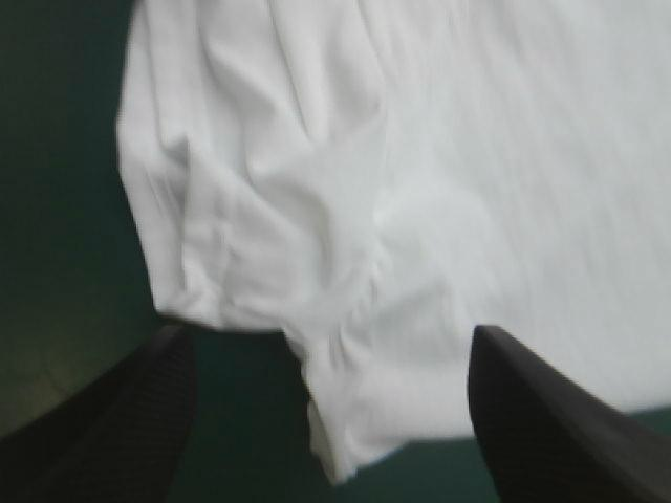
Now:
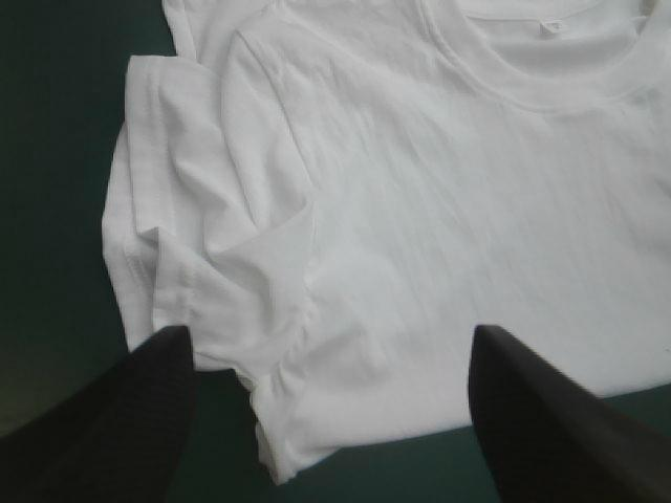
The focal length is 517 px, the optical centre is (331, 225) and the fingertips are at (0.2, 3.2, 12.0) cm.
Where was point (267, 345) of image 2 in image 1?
[325, 301]
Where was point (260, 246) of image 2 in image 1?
[318, 168]
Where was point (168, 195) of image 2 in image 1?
[199, 95]
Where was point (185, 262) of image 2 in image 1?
[222, 187]
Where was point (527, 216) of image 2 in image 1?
[665, 142]
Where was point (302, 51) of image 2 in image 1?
out of view
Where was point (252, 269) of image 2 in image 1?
[307, 199]
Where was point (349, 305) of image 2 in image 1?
[429, 254]
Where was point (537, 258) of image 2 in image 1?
out of view
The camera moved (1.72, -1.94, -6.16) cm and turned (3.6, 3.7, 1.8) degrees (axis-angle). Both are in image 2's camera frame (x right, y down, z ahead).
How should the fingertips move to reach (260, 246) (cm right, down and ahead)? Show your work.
Same point in image 1: (318, 168)
Lens distortion: small
Corrected for the turn = (318, 168) rotated by (-3.6, -3.7, -1.8) degrees = (283, 202)
Parallax in y = 202 − 246 = -44 px
Pixels from centre = 202 − 225 = -23 px
Depth = (focal length × move down − pixels from centre × move ahead) ÷ parallax = (517 × (-1.94) − (-23) × (-6.16)) ÷ (-44) = (-1002.98 − 141.68) ÷ (-44) = -1144.66 ÷ (-44) = 26.0 cm
Right of the camera = (x − centre x) × depth ÷ focal length = (260 − 331) × 26.0 ÷ 517 = -3.6 cm
Down from the camera = (y − centre y) × depth ÷ focal length = (246 − 225) × 26.0 ÷ 517 = 1.1 cm
Offset = (right, down, depth) − fingertips = (-3.6, 1.1, 26.0) − (0.2, 3.2, 12.0) = (-3.8, -2.1, 14.0) cm
Between the fingers? no
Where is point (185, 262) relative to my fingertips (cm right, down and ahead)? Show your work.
Same point in image 1: (222, 187)
Lens distortion: small
Corrected for the turn = (222, 187) rotated by (-3.6, -3.7, -1.8) degrees = (186, 223)
Parallax in y = 223 − 262 = -39 px
Pixels from centre = 223 − 225 = -2 px
Depth = (focal length × move down − pixels from centre × move ahead) ÷ parallax = (517 × (-1.94) − (-2) × (-6.16)) ÷ (-39) = (-1002.98 − 12.32) ÷ (-39) = -1015.3 ÷ (-39) = 26.0 cm
Right of the camera = (x − centre x) × depth ÷ focal length = (185 − 331) × 26.0 ÷ 517 = -7.3 cm
Down from the camera = (y − centre y) × depth ÷ focal length = (262 − 225) × 26.0 ÷ 517 = 1.9 cm
Offset = (right, down, depth) − fingertips = (-7.3, 1.9, 26.0) − (0.2, 3.2, 12.0) = (-7.5, -1.3, 14.0) cm
Between the fingers? no
